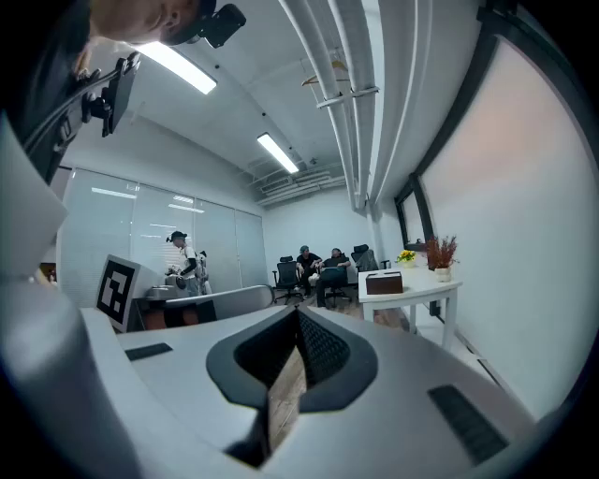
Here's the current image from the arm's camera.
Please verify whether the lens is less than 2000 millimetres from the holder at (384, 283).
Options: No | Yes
Yes
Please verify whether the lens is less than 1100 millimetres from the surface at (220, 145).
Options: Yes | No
No
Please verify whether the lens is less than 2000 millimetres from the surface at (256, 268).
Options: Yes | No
No
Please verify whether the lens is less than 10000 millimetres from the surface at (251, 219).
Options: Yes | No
Yes
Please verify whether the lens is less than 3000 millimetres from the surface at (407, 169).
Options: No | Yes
Yes
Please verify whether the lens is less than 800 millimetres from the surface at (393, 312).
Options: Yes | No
No
